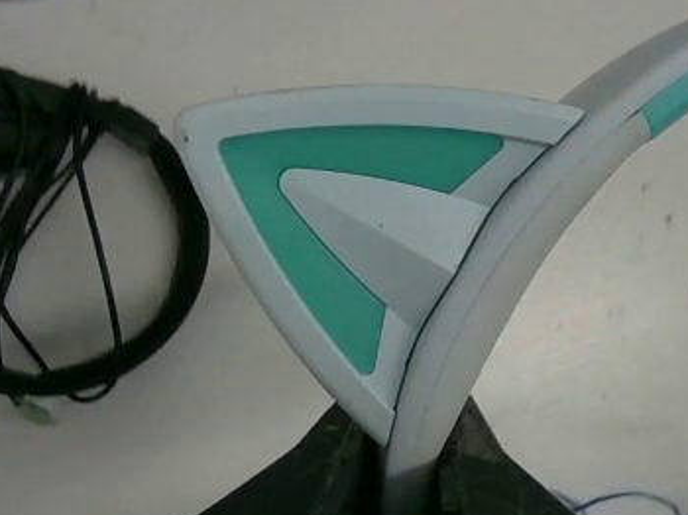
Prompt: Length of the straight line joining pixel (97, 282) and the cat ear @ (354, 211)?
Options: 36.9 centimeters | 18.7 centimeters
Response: 36.9 centimeters

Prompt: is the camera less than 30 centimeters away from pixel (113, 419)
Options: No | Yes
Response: No

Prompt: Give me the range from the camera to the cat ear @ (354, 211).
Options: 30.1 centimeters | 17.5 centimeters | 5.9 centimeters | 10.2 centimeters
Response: 10.2 centimeters

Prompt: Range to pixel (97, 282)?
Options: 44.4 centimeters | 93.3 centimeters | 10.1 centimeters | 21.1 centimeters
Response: 44.4 centimeters

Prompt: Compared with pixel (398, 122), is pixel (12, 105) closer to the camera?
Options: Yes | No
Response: No

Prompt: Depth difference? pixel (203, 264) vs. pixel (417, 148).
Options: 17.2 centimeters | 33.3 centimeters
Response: 33.3 centimeters

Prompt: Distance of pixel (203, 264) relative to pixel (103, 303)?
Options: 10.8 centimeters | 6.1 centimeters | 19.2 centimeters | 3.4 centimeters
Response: 6.1 centimeters

